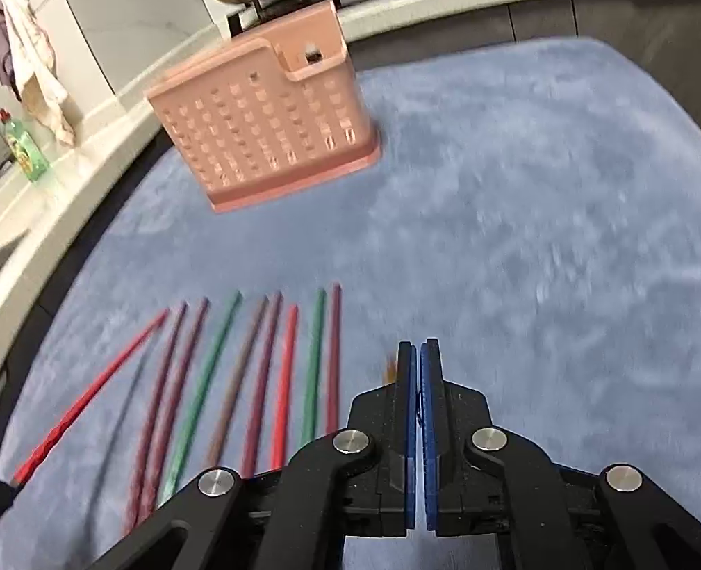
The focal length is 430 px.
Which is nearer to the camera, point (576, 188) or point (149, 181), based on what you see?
point (576, 188)

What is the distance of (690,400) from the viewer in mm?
152

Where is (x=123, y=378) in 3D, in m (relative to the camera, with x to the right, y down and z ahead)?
(-0.189, 0.079, 0.314)

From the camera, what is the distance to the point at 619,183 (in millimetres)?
254

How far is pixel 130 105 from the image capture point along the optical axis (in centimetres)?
82.0

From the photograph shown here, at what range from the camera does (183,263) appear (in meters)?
0.389

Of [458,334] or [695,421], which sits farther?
[458,334]

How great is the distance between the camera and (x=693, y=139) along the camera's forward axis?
0.816 feet

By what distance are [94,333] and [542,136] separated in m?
0.456

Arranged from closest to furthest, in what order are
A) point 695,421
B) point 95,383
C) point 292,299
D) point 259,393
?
point 695,421
point 259,393
point 292,299
point 95,383

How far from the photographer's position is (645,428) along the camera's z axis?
15.5cm

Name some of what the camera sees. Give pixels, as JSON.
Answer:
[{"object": "gold spoon", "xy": [390, 370]}]

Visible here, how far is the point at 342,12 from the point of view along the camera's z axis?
0.689 m

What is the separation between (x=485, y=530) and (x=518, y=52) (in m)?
0.545

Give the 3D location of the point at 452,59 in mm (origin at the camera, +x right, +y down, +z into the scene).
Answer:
(127, -297, 500)

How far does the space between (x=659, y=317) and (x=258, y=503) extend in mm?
212

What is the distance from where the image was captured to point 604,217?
0.242 m

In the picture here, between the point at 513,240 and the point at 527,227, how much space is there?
0.015 m
